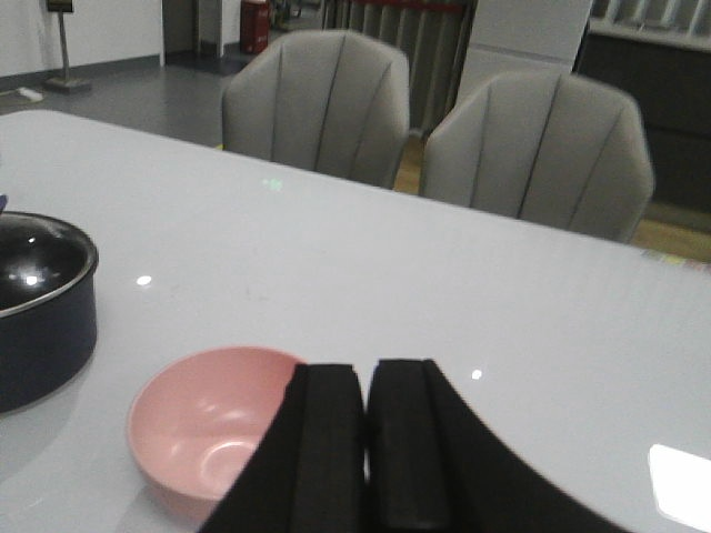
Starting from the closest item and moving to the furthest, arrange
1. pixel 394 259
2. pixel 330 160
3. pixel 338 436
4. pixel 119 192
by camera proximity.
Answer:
pixel 338 436 < pixel 394 259 < pixel 119 192 < pixel 330 160

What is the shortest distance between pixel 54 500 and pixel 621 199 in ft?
3.627

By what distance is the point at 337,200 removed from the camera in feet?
2.811

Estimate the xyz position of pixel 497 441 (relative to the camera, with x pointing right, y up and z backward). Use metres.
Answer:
(0.022, -0.028, -0.083)

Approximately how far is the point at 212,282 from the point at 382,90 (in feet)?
2.790

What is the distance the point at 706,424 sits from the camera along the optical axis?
1.633 feet

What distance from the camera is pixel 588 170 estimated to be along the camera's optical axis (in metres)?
1.197

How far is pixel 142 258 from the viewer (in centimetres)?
63.0

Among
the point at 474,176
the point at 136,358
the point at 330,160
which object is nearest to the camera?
the point at 136,358

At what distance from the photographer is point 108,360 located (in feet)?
1.551

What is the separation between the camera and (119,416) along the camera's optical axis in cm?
42.0

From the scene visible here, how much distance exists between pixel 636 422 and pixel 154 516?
401 millimetres

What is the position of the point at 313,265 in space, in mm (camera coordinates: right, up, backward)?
(-47, -15, -664)

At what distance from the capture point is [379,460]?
8.5 cm

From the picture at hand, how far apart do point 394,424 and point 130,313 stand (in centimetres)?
49.4

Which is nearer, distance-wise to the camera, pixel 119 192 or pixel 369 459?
pixel 369 459

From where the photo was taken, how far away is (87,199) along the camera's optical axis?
2.472 feet

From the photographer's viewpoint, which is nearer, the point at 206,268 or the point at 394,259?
the point at 206,268

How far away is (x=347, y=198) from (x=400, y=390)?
77.3 cm

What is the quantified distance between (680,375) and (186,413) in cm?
48.0

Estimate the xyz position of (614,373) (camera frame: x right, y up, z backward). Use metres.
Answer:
(0.261, -0.119, -0.547)

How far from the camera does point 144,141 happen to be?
98.6 cm

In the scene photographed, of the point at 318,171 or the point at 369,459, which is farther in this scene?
the point at 318,171
